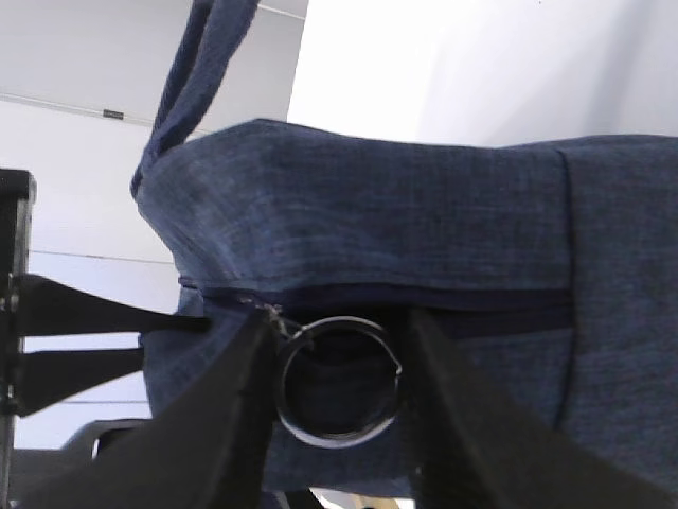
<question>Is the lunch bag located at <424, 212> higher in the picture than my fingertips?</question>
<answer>Yes</answer>
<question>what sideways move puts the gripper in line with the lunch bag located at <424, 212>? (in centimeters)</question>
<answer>2.3 centimeters right</answer>
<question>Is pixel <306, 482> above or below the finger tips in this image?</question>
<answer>Below</answer>
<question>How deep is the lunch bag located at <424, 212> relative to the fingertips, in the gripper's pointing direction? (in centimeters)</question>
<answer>Approximately 2.1 centimeters</answer>
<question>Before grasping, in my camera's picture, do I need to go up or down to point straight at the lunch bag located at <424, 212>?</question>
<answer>Up</answer>
